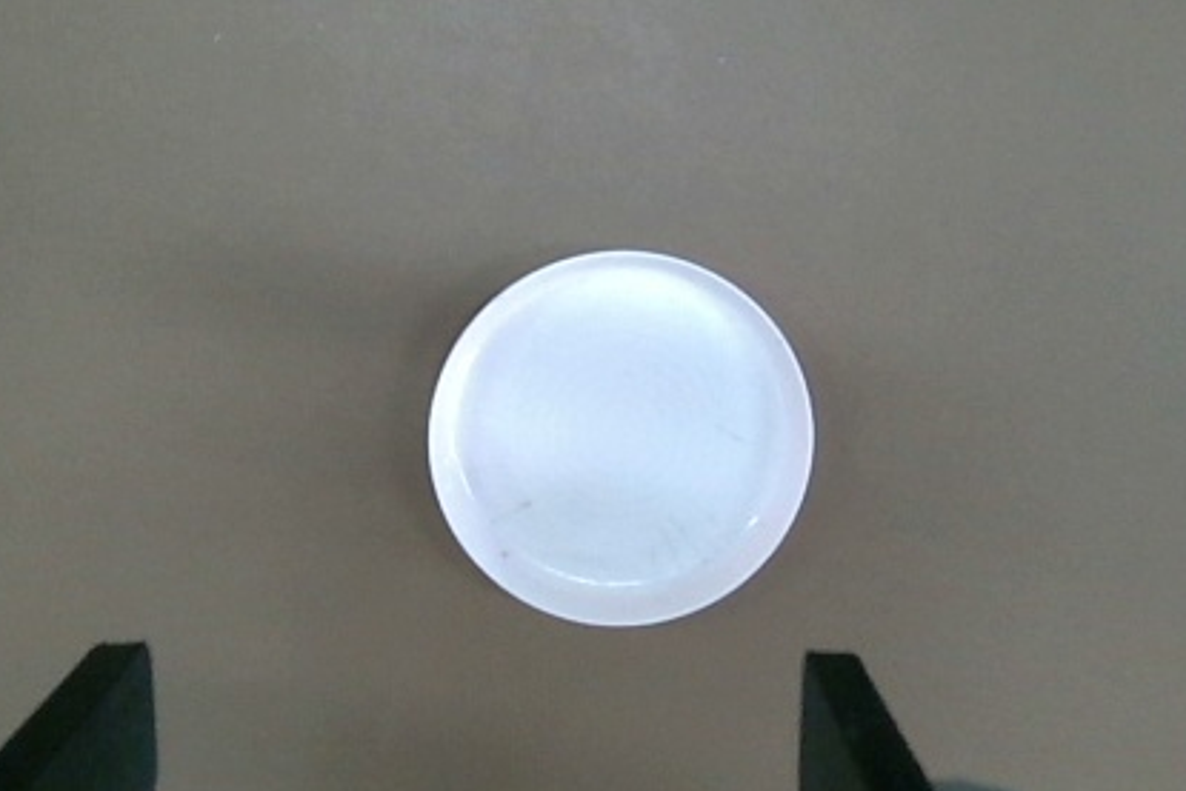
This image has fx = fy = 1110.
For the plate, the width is 18.5 cm.
